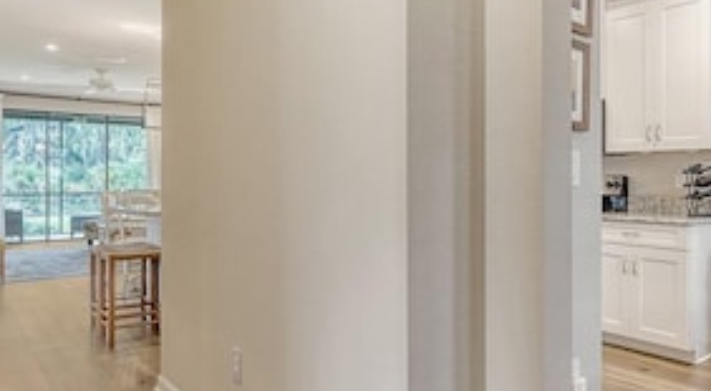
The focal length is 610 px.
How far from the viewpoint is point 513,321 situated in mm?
1589

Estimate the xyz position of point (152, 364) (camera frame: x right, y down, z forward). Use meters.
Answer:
(-1.09, 0.98, 4.12)

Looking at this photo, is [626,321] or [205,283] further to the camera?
[626,321]

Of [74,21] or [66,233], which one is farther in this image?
[66,233]

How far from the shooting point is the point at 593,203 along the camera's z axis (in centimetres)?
202

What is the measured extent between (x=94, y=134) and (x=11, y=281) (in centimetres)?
525

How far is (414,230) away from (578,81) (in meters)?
0.89

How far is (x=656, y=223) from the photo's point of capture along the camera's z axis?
11.2ft

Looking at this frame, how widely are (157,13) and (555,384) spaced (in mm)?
5713

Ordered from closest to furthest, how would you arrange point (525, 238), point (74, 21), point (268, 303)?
1. point (525, 238)
2. point (268, 303)
3. point (74, 21)

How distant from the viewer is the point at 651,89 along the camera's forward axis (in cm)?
376

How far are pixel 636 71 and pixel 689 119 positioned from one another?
1.78 feet

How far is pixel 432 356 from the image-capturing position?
5.34 feet

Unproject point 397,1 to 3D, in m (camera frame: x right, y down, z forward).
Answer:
(0.12, -0.51, 1.60)

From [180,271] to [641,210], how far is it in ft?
9.79

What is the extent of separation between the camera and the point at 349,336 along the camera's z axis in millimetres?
1834

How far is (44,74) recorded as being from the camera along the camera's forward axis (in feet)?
34.0

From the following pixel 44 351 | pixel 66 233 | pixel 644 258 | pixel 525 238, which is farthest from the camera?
pixel 66 233

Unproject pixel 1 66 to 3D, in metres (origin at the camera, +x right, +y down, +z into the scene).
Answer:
(-4.49, -1.78, 9.87)

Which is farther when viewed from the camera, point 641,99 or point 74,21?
point 74,21

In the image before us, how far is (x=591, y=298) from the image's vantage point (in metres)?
2.02

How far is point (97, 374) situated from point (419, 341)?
114 inches

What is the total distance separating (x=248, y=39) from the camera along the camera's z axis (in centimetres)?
250
